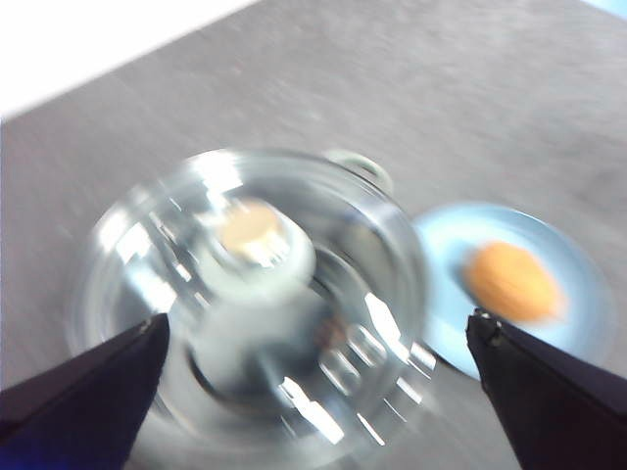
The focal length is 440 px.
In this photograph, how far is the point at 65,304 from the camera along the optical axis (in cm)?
44.6

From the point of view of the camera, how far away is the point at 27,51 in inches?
22.23

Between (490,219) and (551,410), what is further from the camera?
(490,219)

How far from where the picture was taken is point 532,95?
633 mm

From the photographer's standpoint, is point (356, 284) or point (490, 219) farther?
point (490, 219)

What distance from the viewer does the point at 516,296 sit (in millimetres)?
404

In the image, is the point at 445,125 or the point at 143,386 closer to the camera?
the point at 143,386

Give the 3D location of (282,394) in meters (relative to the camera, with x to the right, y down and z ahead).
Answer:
(-0.030, 0.127, 0.356)

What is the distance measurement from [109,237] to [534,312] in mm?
364

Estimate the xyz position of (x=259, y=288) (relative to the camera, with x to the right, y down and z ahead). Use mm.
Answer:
(-38, 32, 272)

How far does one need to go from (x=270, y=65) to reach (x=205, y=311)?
41.6 cm

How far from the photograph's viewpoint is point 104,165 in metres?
0.539

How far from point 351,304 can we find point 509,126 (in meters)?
0.375

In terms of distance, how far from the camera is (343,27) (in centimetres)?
71.6

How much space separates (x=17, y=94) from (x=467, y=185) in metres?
0.594

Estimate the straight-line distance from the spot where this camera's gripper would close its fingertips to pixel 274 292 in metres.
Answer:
0.143

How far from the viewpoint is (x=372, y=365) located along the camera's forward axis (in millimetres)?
300

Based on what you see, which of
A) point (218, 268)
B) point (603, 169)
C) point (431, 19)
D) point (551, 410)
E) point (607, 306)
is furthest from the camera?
point (431, 19)

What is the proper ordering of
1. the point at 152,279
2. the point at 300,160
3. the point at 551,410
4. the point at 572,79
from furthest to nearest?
the point at 572,79 > the point at 300,160 > the point at 152,279 > the point at 551,410

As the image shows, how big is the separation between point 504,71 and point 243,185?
1.603 ft

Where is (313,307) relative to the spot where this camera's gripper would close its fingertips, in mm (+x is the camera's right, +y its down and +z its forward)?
(-6, 38, 265)

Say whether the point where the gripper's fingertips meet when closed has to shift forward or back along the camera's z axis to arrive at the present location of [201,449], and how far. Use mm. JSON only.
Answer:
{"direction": "forward", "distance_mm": 116}

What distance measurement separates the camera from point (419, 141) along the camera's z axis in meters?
0.578

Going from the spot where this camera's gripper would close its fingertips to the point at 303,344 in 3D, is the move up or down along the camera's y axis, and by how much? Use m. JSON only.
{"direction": "down", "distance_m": 0.066}

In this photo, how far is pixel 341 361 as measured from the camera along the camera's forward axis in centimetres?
32.7

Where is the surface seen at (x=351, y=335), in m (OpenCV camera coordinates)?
(0.024, 0.078, 0.348)
